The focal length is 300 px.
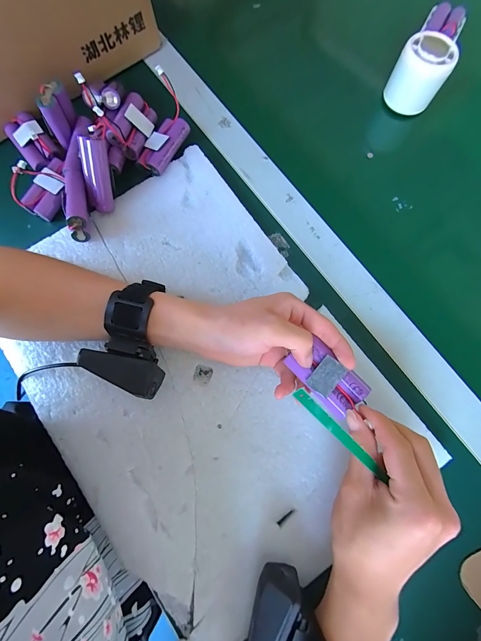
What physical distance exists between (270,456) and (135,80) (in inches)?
18.57

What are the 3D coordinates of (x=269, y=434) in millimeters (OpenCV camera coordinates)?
(27, 105, 275)

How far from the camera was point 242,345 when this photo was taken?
0.226m

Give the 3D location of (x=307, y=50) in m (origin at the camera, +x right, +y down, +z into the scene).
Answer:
(0.178, -0.719, 0.801)

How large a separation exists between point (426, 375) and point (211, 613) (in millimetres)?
285

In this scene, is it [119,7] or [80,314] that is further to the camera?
[119,7]

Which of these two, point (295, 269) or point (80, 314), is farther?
point (295, 269)

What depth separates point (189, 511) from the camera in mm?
261

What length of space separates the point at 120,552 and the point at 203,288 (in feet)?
0.796

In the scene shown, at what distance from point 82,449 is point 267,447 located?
16.7 cm

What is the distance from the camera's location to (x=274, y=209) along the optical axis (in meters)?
0.335

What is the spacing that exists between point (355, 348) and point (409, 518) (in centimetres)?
14.8

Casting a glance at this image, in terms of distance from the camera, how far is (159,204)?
1.055ft

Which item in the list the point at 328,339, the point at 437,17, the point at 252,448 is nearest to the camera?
the point at 328,339

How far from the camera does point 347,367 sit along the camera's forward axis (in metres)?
0.236

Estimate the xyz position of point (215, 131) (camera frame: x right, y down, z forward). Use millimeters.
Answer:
(-30, -226, 360)

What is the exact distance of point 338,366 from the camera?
0.239 metres

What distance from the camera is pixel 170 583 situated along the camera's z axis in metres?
0.250

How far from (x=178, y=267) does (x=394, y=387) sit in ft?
0.795

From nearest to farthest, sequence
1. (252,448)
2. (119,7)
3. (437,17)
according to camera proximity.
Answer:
(252,448) < (119,7) < (437,17)

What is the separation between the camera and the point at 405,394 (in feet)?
0.934

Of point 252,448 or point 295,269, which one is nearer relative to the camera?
point 252,448

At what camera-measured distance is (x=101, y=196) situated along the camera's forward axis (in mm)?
309
